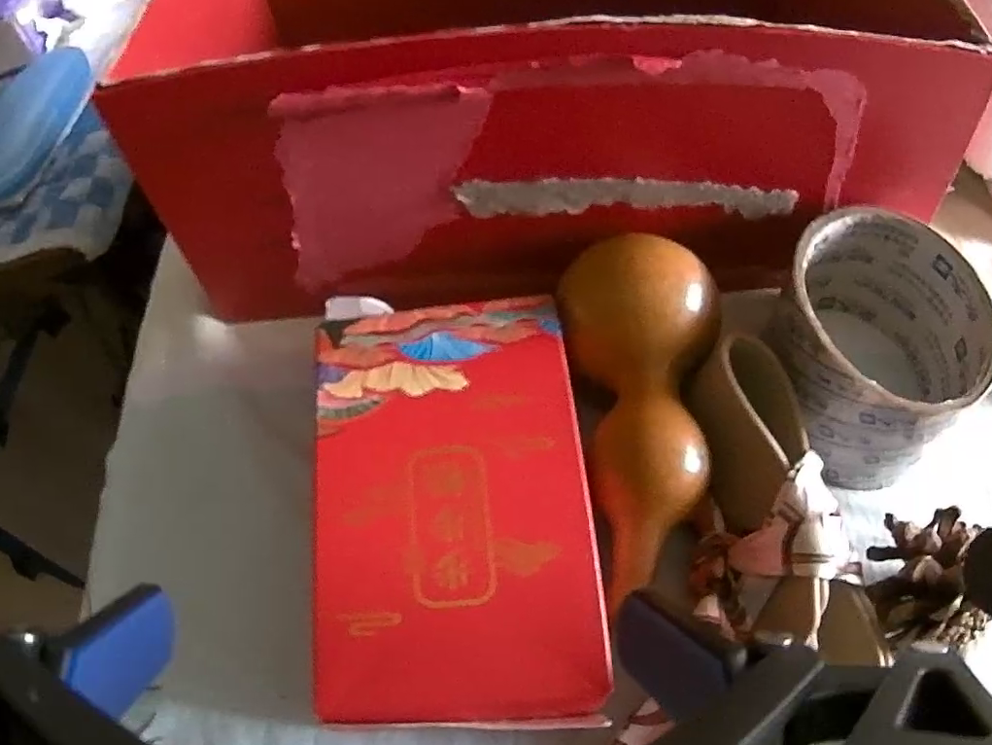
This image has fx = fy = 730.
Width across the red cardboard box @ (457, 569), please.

Around 8.0 centimeters, I'd say.

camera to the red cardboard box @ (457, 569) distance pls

I'd estimate 19.8 centimeters.

